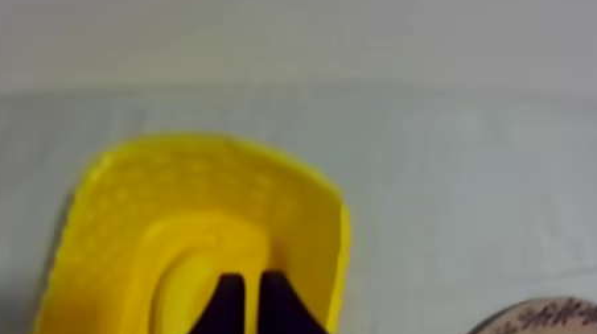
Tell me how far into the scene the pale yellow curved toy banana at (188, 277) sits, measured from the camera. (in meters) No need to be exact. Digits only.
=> 0.42
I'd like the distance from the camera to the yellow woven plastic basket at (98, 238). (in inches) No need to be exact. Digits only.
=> 14
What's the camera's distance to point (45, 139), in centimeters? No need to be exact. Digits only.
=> 46
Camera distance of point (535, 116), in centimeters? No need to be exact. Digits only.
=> 56
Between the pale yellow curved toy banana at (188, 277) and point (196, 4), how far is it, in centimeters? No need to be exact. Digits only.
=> 23
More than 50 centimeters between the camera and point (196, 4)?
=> No.
